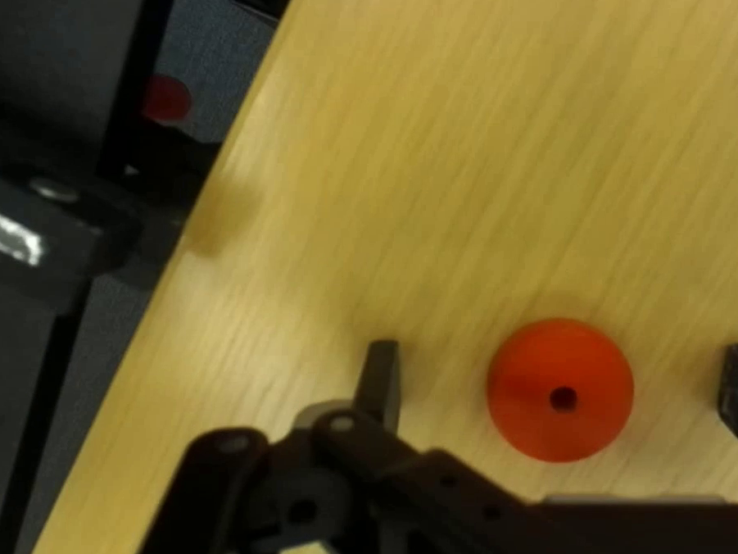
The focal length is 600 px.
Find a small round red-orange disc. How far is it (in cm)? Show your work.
Location: (559, 372)
Endpoints: (487, 390), (633, 390)
Apparent size = 633 - 487 = 146 px
True size ≈ 3.6 cm
Depth = focal length * true size / apparent size = 600 * 3.6 / 146 = 14.8 cm
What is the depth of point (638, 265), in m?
0.15
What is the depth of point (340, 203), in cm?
14.9
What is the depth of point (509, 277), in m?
0.15
